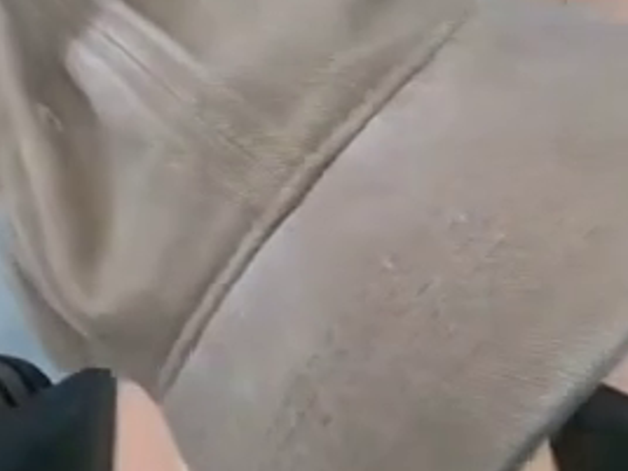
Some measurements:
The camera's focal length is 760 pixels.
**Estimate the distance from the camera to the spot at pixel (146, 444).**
approximately 46.8 cm

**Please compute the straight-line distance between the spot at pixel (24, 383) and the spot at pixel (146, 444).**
approximately 29.8 cm

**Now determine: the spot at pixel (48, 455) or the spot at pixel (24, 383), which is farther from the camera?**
the spot at pixel (24, 383)

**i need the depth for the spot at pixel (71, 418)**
approximately 8.9 cm

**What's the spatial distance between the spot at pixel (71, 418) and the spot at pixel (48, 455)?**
approximately 1.2 cm

